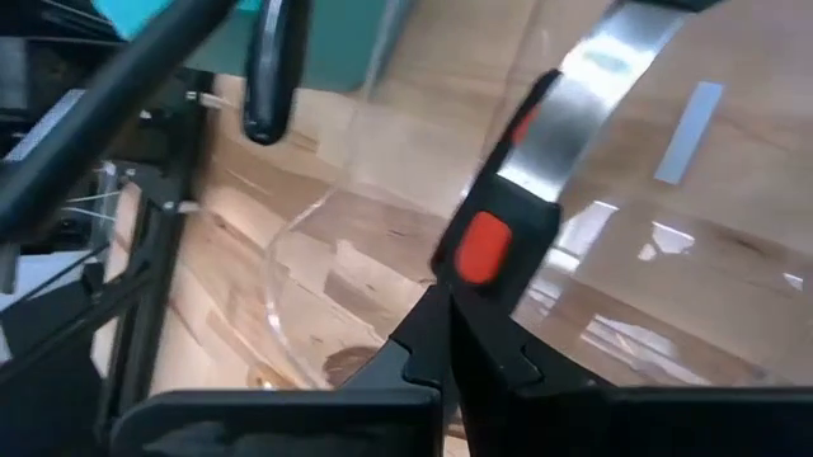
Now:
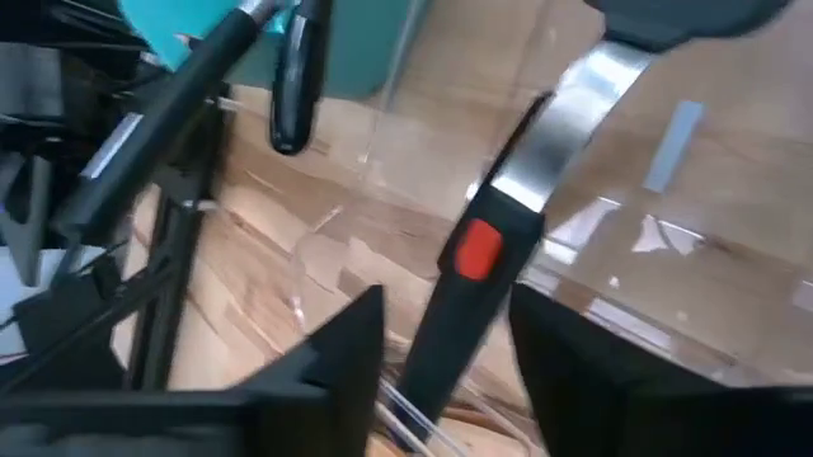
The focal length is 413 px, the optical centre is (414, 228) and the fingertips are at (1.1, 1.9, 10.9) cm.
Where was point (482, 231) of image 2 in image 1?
[489, 226]
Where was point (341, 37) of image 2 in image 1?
[323, 20]
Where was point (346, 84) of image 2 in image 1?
[328, 76]
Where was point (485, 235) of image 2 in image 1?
[492, 231]
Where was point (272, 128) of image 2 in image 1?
[246, 117]
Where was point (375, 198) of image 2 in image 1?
[361, 195]
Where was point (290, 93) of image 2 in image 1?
[265, 77]
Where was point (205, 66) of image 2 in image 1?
[165, 37]
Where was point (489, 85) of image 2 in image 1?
[486, 72]
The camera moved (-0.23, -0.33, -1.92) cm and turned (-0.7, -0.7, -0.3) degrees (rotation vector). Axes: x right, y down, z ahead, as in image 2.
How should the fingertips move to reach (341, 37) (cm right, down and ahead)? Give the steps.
Match in image 1: (323, 20)
Lens distortion: small
Without the rotation = (323, 20) rotated by (0.7, 0.7, 0.3) degrees = (329, 14)
Parallax in y = 14 − 37 = -23 px
Pixels from centre = 14 − 228 = -214 px
Depth = (focal length × move down − pixels from centre × move ahead) ÷ parallax = (413 × (-0.33) − (-214) × (-1.92)) ÷ (-23) = (-136.29 − 410.88) ÷ (-23) = -547.17 ÷ (-23) = 23.8 cm
Right of the camera = (x − centre x) × depth ÷ focal length = (341 − 414) × 23.8 ÷ 413 = -4.2 cm
Down from the camera = (y − centre y) × depth ÷ focal length = (37 − 228) × 23.8 ÷ 413 = -11.0 cm
From the fingertips = (right, down, depth) − fingertips = (-4.2, -11.0, 23.8) − (1.1, 1.9, 10.9) = (-5.3, -12.9, 12.9) cm
Between the fingers? no
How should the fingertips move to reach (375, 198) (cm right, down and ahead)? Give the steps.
Match in image 1: (361, 195)
Lens distortion: small
Without the rotation = (361, 195) rotated by (0.7, 0.7, 0.3) degrees = (366, 190)
Parallax in x = 366 − 375 = -9 px, too small to triangulate
Depth by eye ≈ 29.6 cm
Right of the camera = (x − centre x) × depth ÷ focal length = (375 − 414) × 29.6 ÷ 413 = -2.8 cm
Down from the camera = (y − centre y) × depth ÷ focal length = (198 − 228) × 29.6 ÷ 413 = -2.2 cm
From the fingertips = (right, down, depth) − fingertips = (-2.8, -2.2, 29.6) − (1.1, 1.9, 10.9) = (-3.9, -4.1, 18.7) cm
Between the fingers? no
